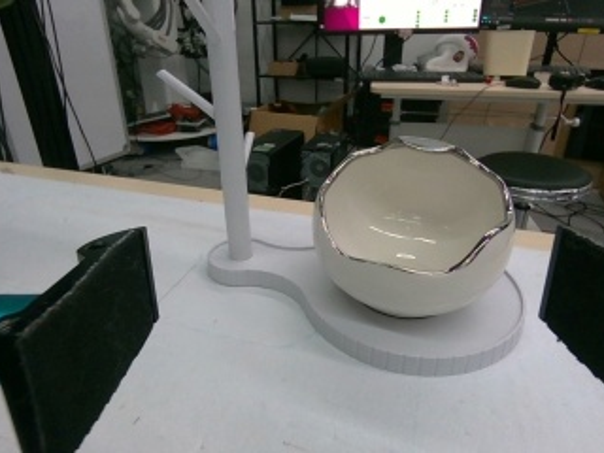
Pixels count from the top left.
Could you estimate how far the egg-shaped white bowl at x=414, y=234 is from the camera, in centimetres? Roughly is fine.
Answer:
approximately 32 centimetres
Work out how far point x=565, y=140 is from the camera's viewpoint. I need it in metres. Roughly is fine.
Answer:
approximately 2.08 metres
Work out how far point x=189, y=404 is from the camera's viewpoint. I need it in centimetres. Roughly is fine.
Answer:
approximately 24 centimetres
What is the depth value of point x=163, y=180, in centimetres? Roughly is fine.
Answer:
approximately 243 centimetres
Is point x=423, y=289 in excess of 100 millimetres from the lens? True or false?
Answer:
true
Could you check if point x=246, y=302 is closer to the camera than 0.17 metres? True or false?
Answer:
false
